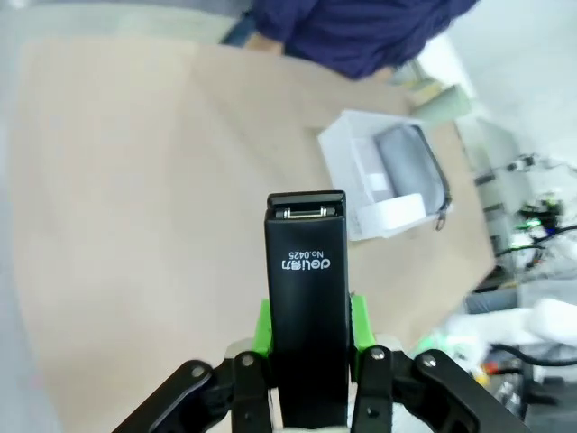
Question: How far do you reckon point 308,203 is from point 247,75? Give it in cm. Just the number.
Answer: 45.7

Question: What's the depth of point 373,411 in this frame? Give it in cm. Just the number.
Answer: 8.3

Question: Point 300,202 is it farther from camera than point 247,75? Write 1 for yes and 0 for no.
Answer: 0

Question: Say how far point 300,202 is from point 77,18. Give it in cm. Just the number.
Answer: 159.6

Question: From the camera, how far is point 84,387? Give it in cm. Just the number.
Answer: 25.5

Question: Is point 308,203 in excess of 30 cm from the lens? Write 1 for yes and 0 for no.
Answer: 0

